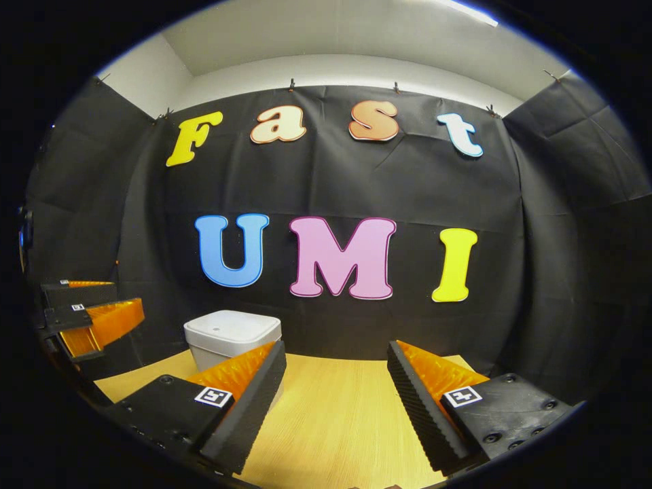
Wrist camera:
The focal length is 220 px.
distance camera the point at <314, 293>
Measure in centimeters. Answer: 75.1 centimeters.
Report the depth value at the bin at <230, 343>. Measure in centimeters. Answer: 37.4 centimeters.
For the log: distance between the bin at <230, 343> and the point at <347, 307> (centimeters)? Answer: 46.4 centimeters.
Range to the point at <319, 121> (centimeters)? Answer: 74.7 centimeters.
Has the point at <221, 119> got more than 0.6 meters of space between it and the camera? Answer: Yes.
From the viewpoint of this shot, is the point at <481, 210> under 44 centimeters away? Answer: No.
